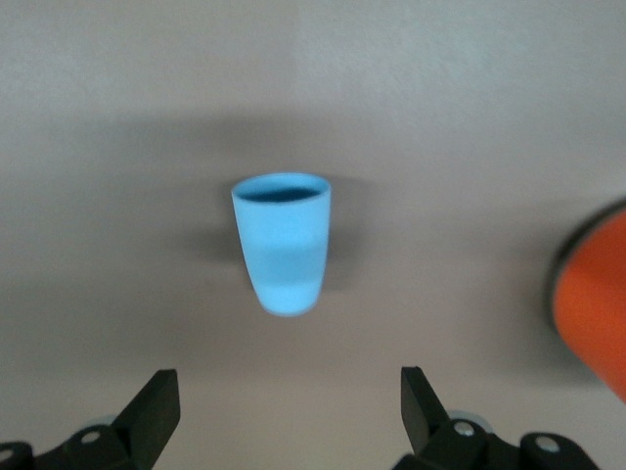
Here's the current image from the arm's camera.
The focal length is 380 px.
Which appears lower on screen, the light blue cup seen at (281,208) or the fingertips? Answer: The fingertips
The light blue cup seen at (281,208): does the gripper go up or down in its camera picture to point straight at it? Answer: up
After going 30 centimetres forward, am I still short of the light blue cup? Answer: No
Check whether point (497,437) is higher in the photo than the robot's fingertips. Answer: No
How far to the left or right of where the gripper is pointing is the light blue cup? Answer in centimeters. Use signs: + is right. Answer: -1.3
